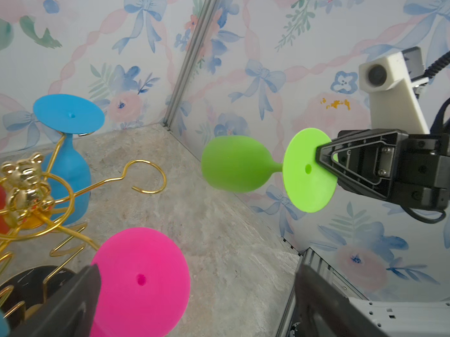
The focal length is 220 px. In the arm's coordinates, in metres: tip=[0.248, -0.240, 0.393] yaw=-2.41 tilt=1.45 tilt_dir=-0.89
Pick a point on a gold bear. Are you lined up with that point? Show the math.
Gold bear: at (25, 175)
Spot straight below the gripper: below the image
Offset right in the image ≈ -0.113 m
Offset up in the image ≈ 0.076 m
Image right, in the arm's axes = (cos(yaw), sin(yaw)) = (cos(-2.41), sin(-2.41)) = (-0.744, -0.668)
Image up, in the arm's axes = (-sin(yaw), cos(yaw)) = (0.668, -0.744)
Move = offset right × image right + offset up × image up = -0.113 × (-0.744, -0.668) + 0.076 × (0.668, -0.744) = (0.135, 0.019) m
Target = tip + move = (0.248, -0.240) + (0.135, 0.019) = (0.383, -0.221) m
Distance to move = √(0.135² + 0.019²) = 0.136 m
Lined up (within 0.02 m)? 0.136 ≥ 0.02, so no
